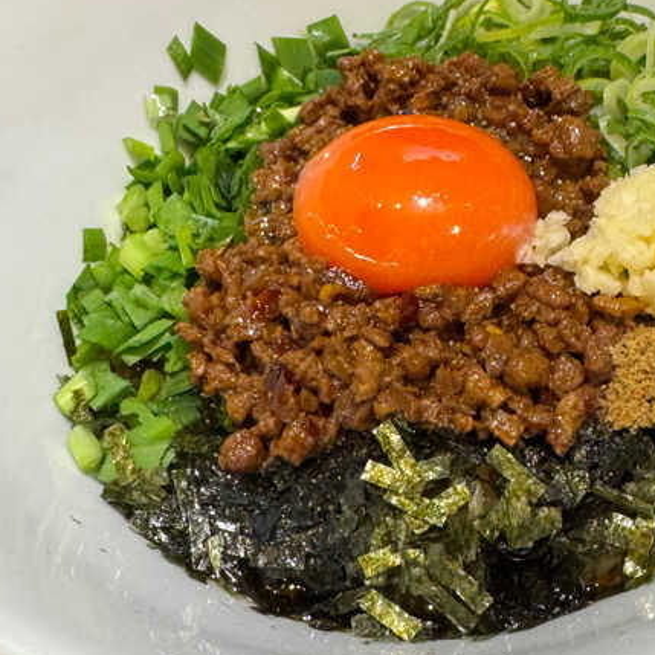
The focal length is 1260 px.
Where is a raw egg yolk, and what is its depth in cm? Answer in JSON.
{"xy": [416, 203], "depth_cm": 21.4}
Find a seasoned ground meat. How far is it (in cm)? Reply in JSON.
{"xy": [425, 333], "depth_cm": 20.8}
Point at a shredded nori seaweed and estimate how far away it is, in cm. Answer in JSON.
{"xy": [448, 524], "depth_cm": 18.8}
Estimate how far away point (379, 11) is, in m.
0.250
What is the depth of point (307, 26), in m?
0.247
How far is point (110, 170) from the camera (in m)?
0.231
